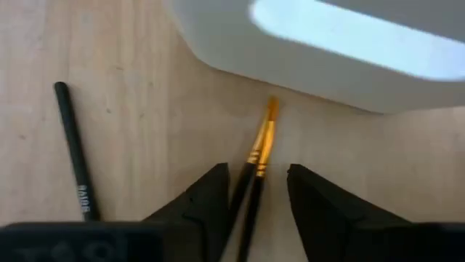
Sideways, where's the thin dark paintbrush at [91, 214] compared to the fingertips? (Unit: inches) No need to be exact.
Close to 3 in left.
